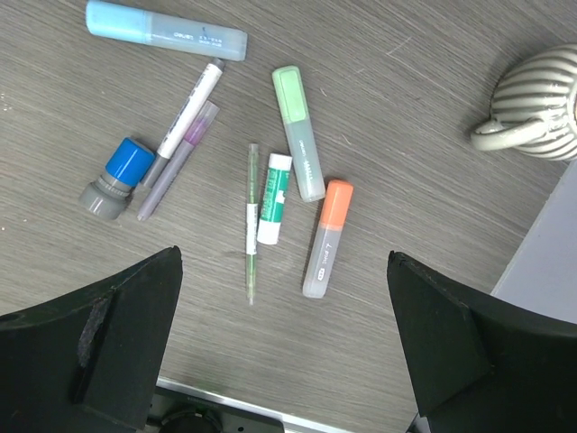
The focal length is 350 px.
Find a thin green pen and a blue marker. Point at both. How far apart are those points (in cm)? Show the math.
Thin green pen: at (253, 148), depth ≈ 31.1 cm
Blue marker: at (109, 20), depth ≈ 25.7 cm
Difference in the image plane ≈ 13.2 cm
Depth difference = 31.1 − 25.7 = 5.4 cm
Total distance = √(difference in the image plane² + depth difference²) = √(13.2² + 5.4²) = 14.3 cm
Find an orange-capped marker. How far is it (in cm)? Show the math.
Pixel: (339, 191)
Edge pixels: (313, 297), (342, 181)
Apparent size = √((342 − 313)² + (297 − 181)²) = 120 px
Actual size ≈ 11.7 cm
Depth = focal length × actual size ÷ apparent size = 350 × 11.7 ÷ 120 = 34.1 cm
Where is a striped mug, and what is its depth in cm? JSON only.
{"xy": [532, 121], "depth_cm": 29.2}
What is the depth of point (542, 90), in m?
0.29
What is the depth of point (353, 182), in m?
0.34
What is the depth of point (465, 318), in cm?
8.2
